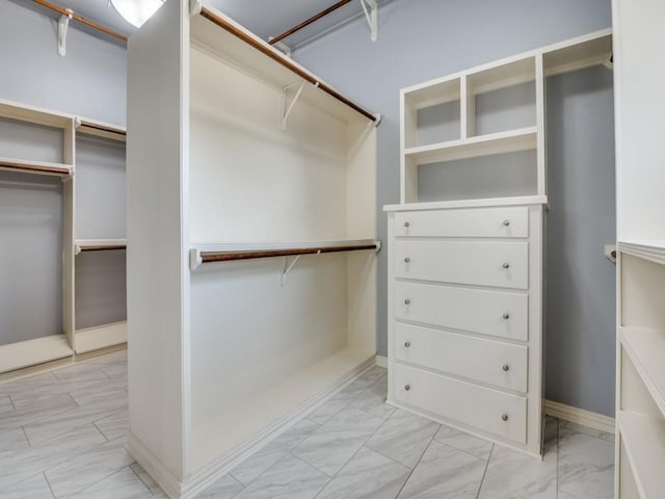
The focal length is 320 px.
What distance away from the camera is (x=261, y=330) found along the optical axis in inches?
77.3

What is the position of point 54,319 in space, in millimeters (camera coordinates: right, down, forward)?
(-2265, 572, 2596)

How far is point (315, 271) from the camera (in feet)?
7.69

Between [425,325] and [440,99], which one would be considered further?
[440,99]

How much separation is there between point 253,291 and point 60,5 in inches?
103

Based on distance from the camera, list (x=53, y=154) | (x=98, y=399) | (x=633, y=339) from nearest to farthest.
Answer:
(x=633, y=339) < (x=98, y=399) < (x=53, y=154)

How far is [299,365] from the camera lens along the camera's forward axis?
87.8 inches

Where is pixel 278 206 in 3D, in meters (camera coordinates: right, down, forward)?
(-0.36, -0.29, 2.12)

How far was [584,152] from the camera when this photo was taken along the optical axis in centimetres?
170

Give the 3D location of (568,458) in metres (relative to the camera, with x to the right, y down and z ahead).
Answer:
(1.08, 0.96, 1.45)

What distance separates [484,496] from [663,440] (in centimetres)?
65

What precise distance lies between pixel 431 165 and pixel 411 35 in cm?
95

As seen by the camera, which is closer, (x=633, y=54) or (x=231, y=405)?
(x=633, y=54)

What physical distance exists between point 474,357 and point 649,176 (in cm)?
103

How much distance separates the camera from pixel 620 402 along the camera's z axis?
106 centimetres

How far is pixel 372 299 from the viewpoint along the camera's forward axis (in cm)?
253

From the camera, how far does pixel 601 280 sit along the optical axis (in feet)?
5.51

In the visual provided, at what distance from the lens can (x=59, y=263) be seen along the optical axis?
257 cm

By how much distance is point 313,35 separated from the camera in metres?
2.73

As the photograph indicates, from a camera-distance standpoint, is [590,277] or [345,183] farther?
[345,183]

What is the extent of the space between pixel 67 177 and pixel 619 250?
336cm

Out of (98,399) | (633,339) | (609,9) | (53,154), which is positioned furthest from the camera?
(53,154)

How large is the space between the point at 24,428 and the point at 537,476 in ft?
8.21
